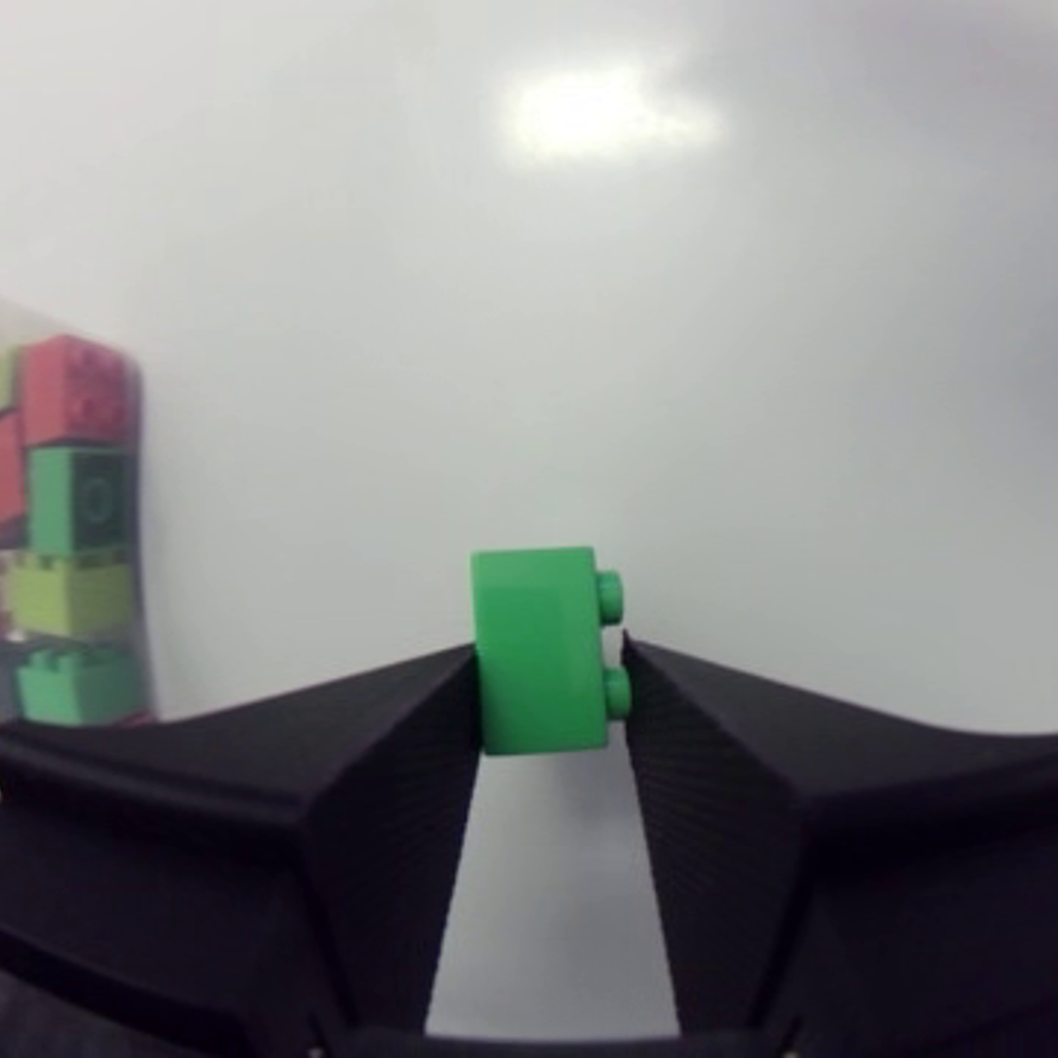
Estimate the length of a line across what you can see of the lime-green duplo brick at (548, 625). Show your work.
True span ≈ 3.3 cm
Edges: (542, 551), (559, 750)
Span in the image = √((559 − 542)² + (750 − 551)²) = 200 px
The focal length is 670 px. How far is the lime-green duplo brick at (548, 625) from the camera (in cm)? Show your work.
Depth = focal length × true span ÷ span in the image = 670 × 3.3 ÷ 200 = 11.1 cm
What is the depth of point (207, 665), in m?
0.18
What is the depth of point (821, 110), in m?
0.15
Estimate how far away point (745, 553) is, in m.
0.16
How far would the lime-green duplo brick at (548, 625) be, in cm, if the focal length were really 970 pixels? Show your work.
Depth = focal length × true span ÷ span in the image = 970 × 3.3 ÷ 200 = 16.0 cm
